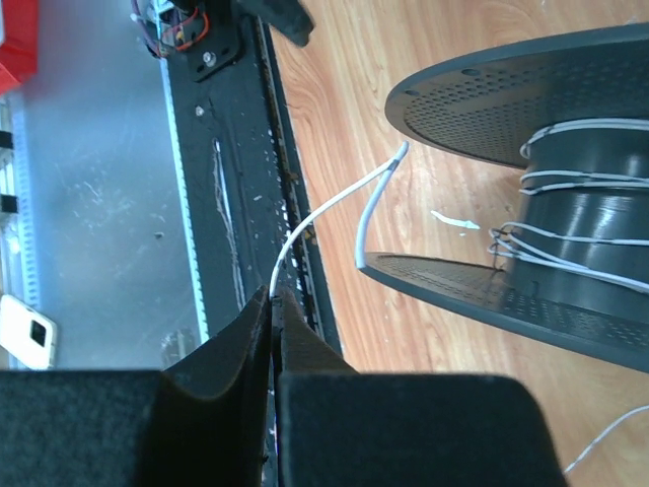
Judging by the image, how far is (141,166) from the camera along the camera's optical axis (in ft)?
1.604

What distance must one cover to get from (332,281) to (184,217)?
7.34 inches

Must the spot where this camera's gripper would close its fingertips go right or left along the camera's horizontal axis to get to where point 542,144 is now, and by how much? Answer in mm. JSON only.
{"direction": "right", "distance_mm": 91}

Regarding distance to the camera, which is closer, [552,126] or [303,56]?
[552,126]

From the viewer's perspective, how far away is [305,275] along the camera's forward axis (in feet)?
1.223

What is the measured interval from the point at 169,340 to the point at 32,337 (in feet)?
0.987

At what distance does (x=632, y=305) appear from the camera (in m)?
0.130

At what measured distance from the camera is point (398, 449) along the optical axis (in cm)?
3.1

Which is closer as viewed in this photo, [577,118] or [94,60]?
[577,118]

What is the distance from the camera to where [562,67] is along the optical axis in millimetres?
108

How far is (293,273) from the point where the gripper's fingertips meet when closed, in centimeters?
23.0

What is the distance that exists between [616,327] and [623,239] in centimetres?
3.2

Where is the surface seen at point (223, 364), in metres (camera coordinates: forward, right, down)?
(0.081, -0.019, 0.023)

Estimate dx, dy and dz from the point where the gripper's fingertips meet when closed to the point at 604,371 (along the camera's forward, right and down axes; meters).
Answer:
(0.111, 0.176, 0.055)

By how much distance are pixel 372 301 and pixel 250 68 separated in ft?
0.805

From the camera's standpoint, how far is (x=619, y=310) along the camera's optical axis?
131 millimetres

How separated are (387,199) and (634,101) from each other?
0.216 meters

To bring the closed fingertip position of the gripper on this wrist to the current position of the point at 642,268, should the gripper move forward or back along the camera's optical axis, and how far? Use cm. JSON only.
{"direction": "back", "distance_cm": 1.8}

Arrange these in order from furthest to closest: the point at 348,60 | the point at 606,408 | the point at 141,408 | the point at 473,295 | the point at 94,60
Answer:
the point at 94,60 → the point at 348,60 → the point at 606,408 → the point at 473,295 → the point at 141,408

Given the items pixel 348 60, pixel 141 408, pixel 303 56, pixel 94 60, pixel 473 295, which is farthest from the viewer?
pixel 94 60

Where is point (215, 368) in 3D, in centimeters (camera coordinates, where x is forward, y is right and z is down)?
(7.9, -2.0, 2.3)

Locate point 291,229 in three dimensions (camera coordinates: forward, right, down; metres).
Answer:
(0.381, -0.029, -0.012)

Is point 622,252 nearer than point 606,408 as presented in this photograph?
Yes

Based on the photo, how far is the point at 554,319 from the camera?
11.0 centimetres

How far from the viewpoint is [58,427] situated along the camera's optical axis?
0.030 m

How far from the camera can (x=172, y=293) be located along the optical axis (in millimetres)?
454

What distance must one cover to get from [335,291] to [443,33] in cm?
20.6
